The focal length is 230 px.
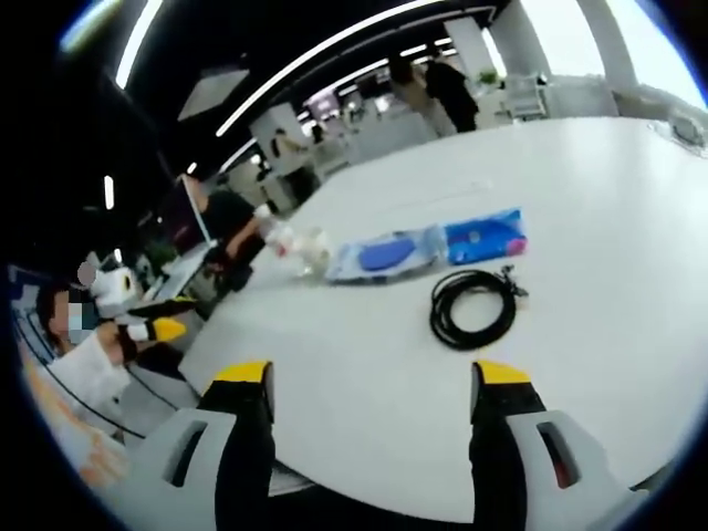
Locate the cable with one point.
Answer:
[474,308]

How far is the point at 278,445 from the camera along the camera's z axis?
214 millimetres

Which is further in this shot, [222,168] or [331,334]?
[222,168]

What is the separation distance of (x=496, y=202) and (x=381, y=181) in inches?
18.38

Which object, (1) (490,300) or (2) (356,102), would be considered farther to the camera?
(2) (356,102)

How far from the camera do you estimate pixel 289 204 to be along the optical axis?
4399mm

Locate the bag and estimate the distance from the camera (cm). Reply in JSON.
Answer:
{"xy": [386, 253], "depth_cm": 41.9}

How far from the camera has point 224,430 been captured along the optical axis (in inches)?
1.94

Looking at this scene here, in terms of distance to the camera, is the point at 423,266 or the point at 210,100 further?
the point at 210,100

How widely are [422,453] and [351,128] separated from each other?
4.02 m

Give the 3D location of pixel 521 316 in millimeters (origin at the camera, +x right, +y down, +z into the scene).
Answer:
(180, 68, 225)

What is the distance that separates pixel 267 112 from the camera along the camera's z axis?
3682 mm

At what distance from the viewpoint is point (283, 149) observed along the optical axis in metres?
3.25

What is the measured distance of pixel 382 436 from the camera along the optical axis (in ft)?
0.63

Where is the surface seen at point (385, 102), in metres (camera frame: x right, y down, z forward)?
(0.273, -2.365, 2.967)

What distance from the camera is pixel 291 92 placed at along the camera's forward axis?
11.742ft

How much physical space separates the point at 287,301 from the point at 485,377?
0.44 m

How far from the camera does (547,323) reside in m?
0.20

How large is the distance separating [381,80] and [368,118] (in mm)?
686
